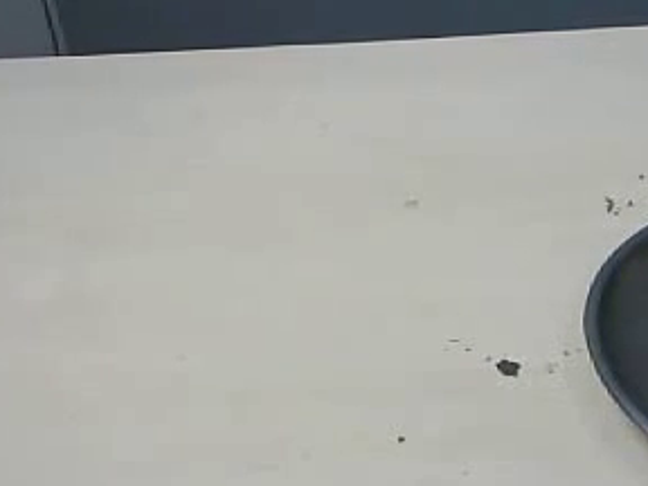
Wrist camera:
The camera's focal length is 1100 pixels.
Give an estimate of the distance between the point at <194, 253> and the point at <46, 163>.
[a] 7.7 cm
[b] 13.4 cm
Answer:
b
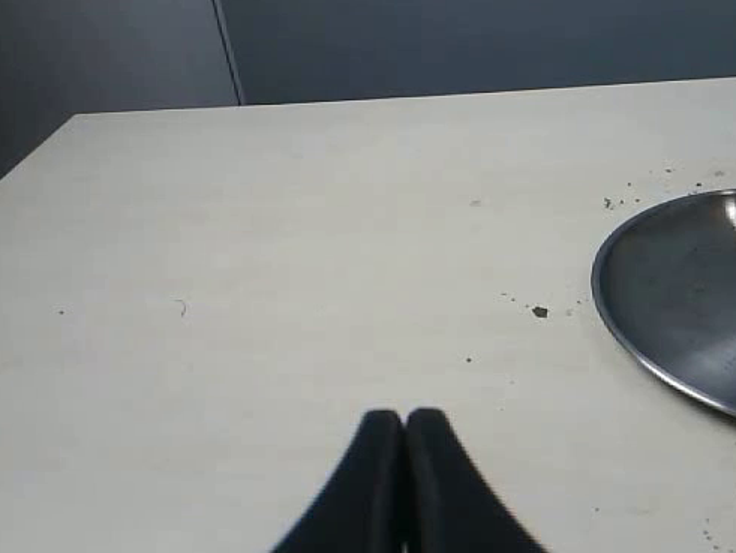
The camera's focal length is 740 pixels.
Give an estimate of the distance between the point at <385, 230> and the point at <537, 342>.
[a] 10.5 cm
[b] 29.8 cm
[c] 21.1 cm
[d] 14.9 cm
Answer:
d
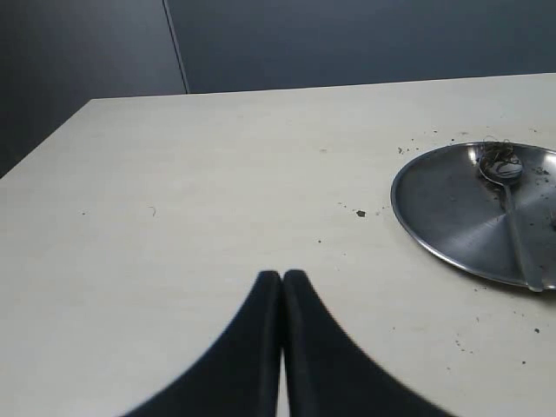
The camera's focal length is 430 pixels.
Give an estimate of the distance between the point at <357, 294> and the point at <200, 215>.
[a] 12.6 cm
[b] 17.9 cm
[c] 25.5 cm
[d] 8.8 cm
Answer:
b
